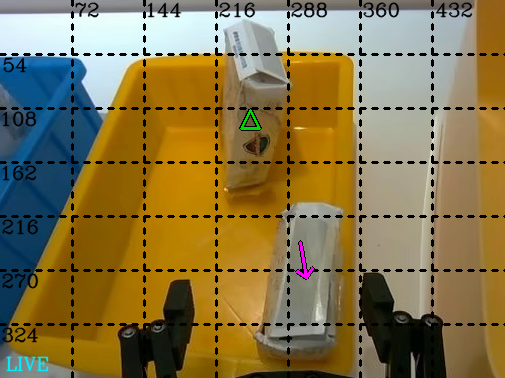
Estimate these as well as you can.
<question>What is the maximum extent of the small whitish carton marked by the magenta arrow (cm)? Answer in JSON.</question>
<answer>{"answer_cm": 7.1}</answer>
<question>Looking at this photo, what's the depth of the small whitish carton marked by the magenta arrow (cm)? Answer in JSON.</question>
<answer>{"answer_cm": 16.7}</answer>
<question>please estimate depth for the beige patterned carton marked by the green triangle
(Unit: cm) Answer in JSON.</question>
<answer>{"answer_cm": 26.1}</answer>
